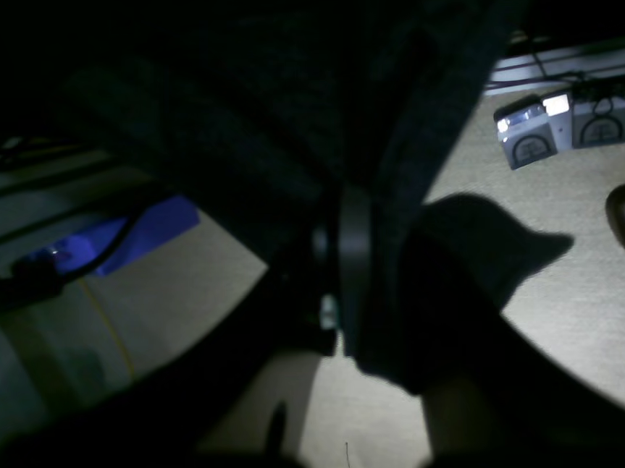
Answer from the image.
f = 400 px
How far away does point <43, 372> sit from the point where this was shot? ~1808 millimeters
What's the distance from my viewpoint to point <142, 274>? ~1418 millimeters
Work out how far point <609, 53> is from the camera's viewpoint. ~630 millimeters
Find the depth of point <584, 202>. ~802 millimeters
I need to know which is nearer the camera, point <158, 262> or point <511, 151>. point <511, 151>
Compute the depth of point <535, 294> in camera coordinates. ~921 millimeters
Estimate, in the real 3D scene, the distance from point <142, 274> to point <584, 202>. ~1328 millimeters
